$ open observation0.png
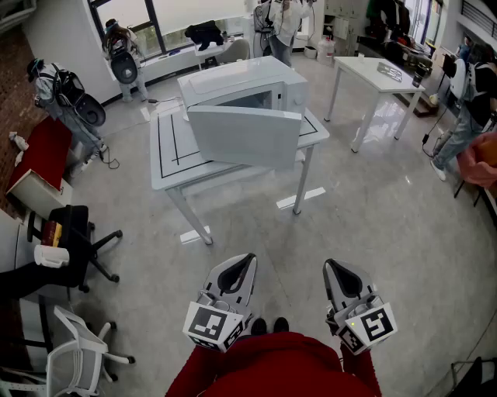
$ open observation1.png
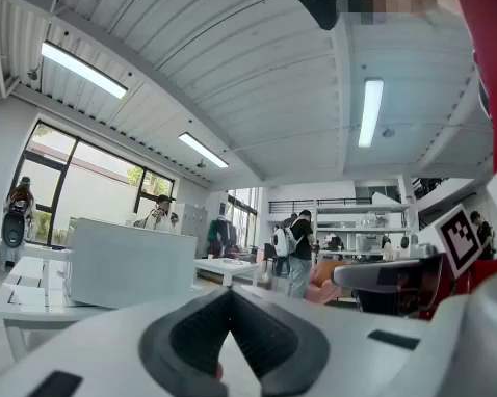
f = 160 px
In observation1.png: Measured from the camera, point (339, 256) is 2.7 m away.
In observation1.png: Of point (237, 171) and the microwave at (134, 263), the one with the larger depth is point (237, 171).
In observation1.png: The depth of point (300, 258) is 2.2 m.
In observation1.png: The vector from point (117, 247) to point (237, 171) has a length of 4.0 m.
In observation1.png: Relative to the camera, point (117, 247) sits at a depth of 0.3 m.
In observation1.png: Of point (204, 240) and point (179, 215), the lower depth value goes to point (179, 215).
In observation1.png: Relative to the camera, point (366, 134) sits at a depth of 1.9 m.
